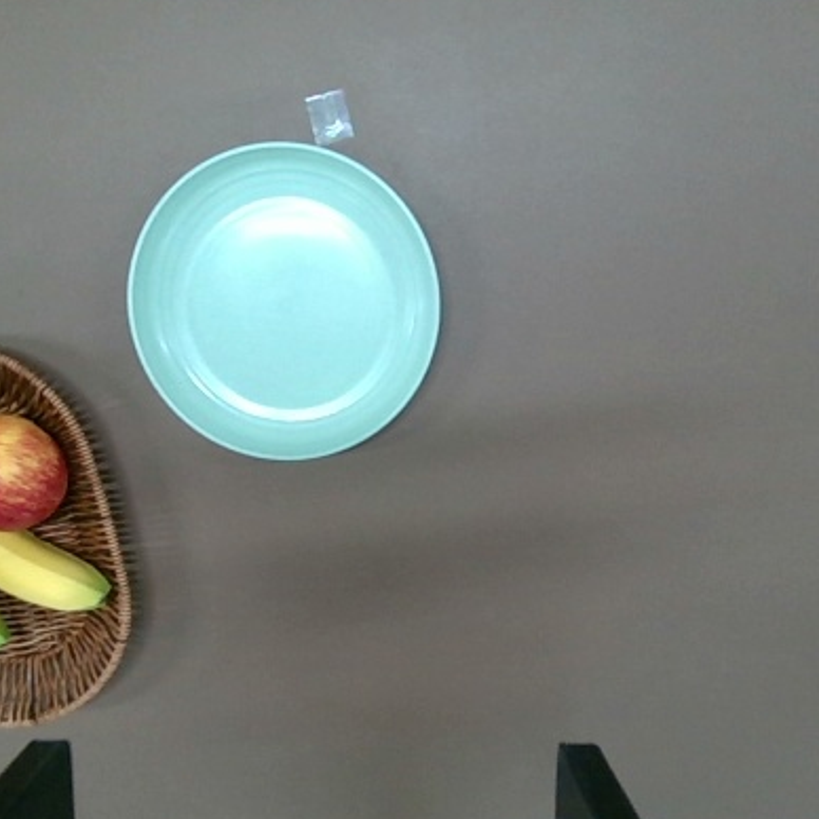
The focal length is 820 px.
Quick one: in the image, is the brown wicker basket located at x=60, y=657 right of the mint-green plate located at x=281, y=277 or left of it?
left

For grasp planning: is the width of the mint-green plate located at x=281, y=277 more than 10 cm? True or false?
true

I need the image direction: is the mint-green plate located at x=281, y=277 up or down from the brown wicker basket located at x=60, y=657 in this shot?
up

